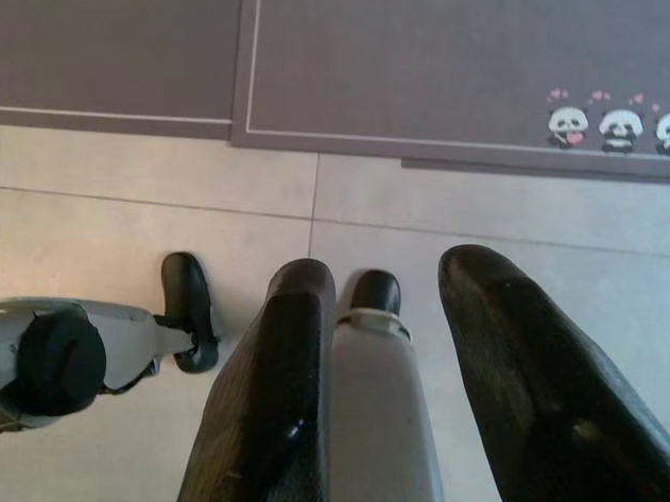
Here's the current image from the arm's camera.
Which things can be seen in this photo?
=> Dark mats, one with a panda print, a pale tiled floor, black gripper fingers, and grey and black robot parts are in view.
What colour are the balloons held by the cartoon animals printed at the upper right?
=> The cartoon animals aren't holding balloons; there are small pink hearts around them.
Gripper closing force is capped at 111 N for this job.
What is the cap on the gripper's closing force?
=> 111 N
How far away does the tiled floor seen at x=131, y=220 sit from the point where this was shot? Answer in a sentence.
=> The depth is 691 millimetres.
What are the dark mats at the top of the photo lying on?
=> The mats are lying on a light tiled floor.
